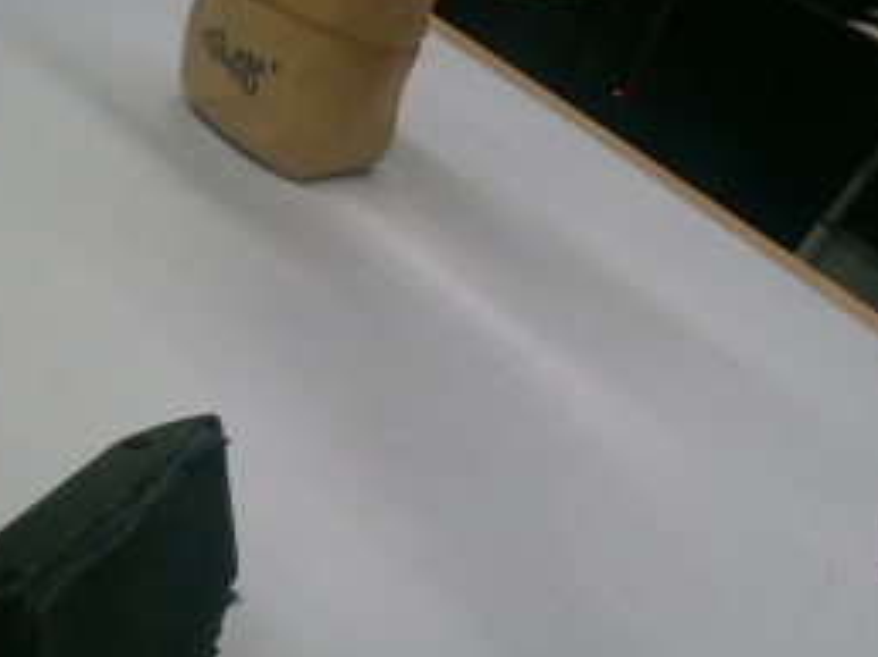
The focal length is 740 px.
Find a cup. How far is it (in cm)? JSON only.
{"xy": [301, 69], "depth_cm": 25.2}
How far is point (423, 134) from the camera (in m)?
0.363
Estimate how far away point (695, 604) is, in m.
0.198
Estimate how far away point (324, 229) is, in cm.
26.4
